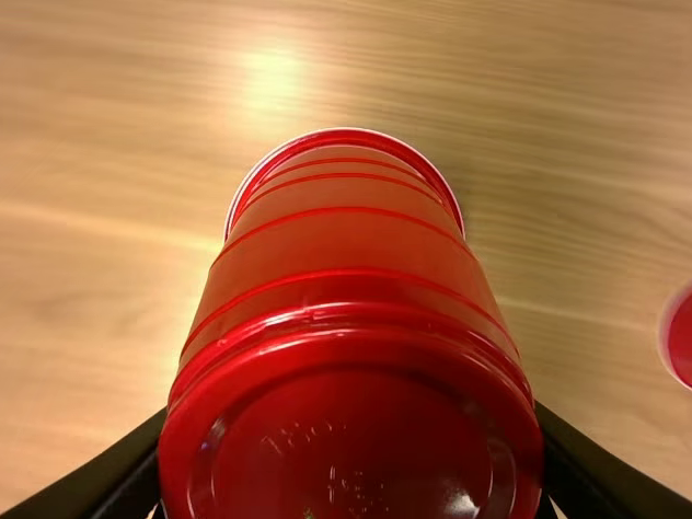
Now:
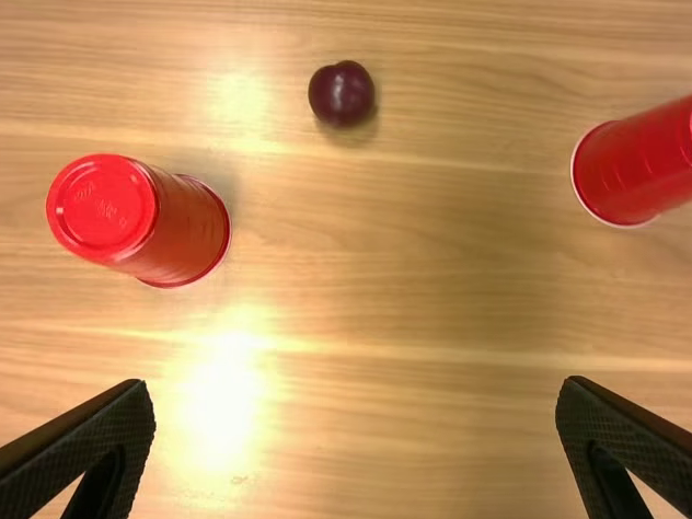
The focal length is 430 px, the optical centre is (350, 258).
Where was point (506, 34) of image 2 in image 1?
[617, 164]
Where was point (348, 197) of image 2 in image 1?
hidden
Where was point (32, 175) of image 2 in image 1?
[76, 275]
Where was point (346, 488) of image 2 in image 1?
out of view
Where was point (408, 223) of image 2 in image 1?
hidden
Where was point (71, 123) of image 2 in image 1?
[121, 220]
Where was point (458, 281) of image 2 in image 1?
hidden
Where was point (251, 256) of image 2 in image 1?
hidden
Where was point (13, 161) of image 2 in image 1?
[57, 257]
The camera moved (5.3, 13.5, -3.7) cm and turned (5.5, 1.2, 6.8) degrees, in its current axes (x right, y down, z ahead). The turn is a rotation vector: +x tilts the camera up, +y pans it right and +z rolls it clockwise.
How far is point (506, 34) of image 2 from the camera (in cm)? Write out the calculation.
Same point in image 1: (617, 164)
Lens distortion: small
With the camera's turn undone = (617, 164) rotated by (-5.5, -1.2, -6.8) degrees = (590, 178)
Parallax in y = 178 − 34 = 144 px
Pixels from centre = 178 − 258 = -80 px
Depth = (focal length × move down − pixels from centre × move ahead) / parallax = (430 × 13.5 − (-80) × (-3.7)) / 144 = (5805 − 296) / 144 = 5509 / 144 = 38.3 cm
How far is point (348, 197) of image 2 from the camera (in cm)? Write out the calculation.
Same point in image 1: hidden, so can't triangulate
Estimated depth ≈ 36.2 cm
